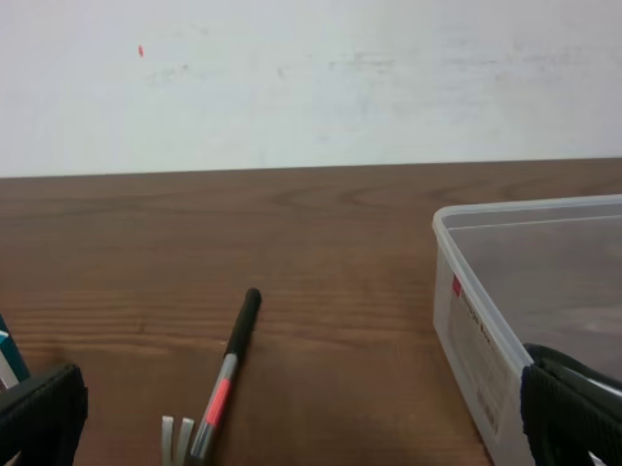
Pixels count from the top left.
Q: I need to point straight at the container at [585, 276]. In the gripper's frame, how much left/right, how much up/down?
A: 23.2 centimetres right; 11.8 centimetres down.
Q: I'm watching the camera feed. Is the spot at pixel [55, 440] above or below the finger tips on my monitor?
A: Below.
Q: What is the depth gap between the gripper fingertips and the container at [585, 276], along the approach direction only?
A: Approx. 23.6 centimetres.
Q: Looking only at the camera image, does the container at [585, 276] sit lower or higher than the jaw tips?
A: Higher.
